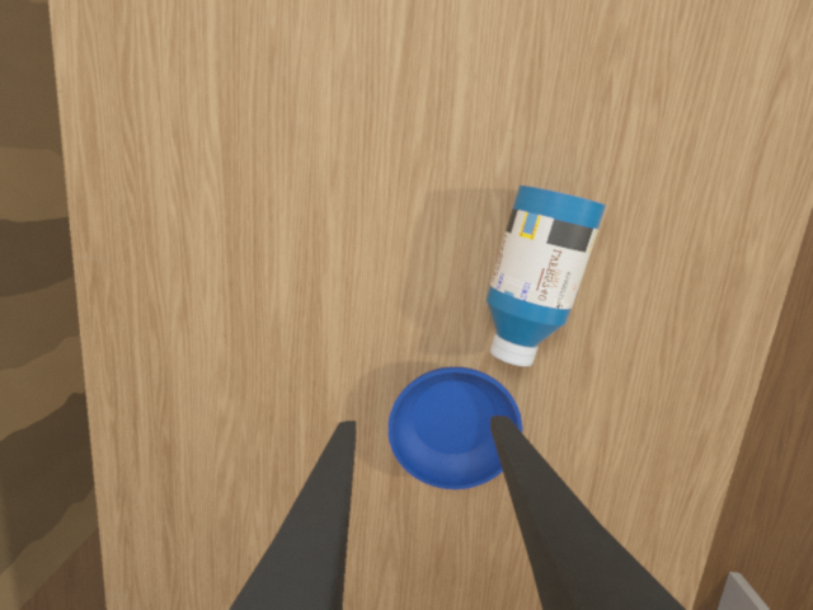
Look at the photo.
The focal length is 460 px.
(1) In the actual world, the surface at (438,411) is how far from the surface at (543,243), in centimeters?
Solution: 15.3
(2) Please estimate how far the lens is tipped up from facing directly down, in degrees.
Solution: 14
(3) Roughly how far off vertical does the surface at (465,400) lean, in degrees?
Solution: 90
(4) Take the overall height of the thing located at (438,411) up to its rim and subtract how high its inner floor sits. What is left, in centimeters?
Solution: 1.9
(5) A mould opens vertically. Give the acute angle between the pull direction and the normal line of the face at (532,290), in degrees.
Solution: 15
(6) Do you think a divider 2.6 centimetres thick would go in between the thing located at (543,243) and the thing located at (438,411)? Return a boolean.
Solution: False
